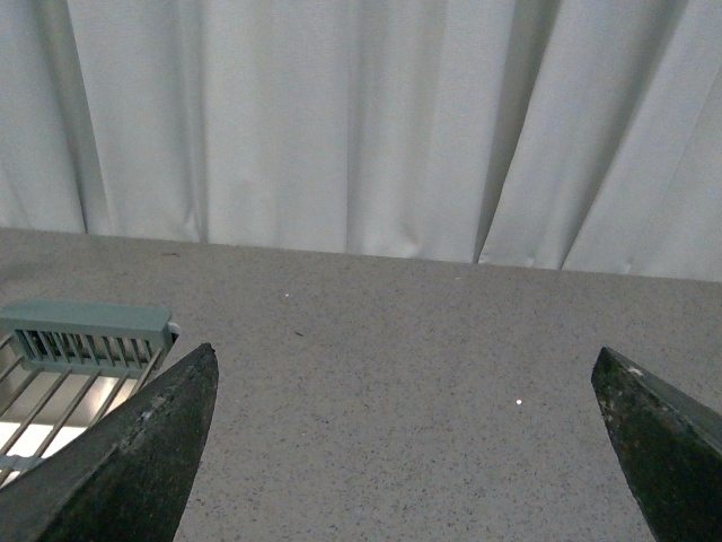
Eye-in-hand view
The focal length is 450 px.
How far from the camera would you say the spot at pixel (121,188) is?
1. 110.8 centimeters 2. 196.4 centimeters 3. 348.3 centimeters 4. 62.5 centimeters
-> 4
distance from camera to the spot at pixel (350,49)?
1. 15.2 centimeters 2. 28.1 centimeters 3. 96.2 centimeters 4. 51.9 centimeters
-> 4
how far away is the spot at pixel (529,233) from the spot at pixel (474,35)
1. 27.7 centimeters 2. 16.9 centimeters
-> 1
